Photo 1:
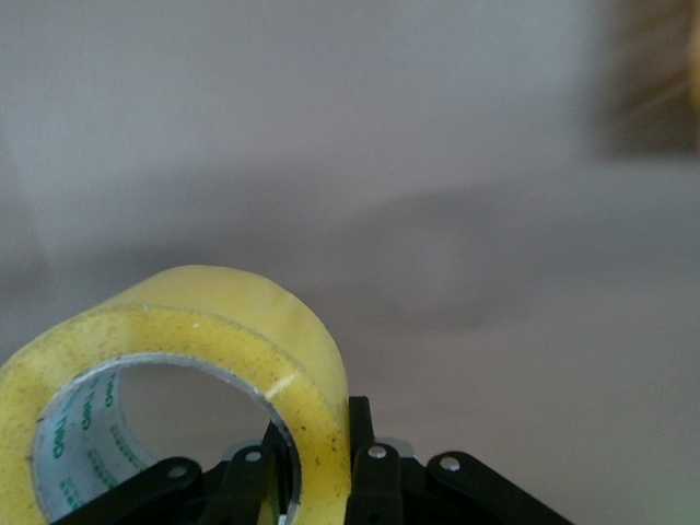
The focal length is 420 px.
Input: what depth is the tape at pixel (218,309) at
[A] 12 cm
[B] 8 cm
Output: A
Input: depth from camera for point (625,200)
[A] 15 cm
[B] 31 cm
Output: B
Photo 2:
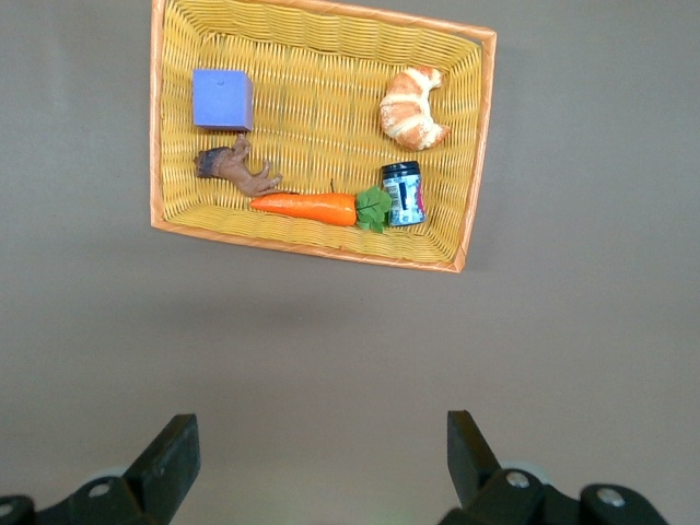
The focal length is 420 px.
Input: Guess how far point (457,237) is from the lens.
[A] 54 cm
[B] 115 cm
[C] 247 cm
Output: A
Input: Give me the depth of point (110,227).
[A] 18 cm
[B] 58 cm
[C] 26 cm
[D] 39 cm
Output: B
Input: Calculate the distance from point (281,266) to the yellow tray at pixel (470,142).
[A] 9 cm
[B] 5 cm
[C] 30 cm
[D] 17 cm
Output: C
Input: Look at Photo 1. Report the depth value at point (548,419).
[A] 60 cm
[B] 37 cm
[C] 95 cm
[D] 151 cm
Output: B
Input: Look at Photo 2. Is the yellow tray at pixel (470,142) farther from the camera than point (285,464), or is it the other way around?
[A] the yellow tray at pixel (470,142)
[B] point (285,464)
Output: B
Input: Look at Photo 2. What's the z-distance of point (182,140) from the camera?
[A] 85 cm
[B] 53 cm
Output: B
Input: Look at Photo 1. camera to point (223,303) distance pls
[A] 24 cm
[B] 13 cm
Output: B
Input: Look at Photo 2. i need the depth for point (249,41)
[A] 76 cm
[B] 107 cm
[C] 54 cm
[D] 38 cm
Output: C
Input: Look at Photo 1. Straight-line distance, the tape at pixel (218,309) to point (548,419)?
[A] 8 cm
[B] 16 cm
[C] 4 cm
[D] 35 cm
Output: D
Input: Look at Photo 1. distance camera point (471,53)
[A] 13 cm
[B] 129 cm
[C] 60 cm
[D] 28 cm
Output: D
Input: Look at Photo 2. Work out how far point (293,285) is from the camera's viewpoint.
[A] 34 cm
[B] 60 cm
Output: B
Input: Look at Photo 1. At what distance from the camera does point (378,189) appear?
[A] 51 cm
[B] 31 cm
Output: B
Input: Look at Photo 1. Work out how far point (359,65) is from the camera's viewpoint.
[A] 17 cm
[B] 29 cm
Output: B
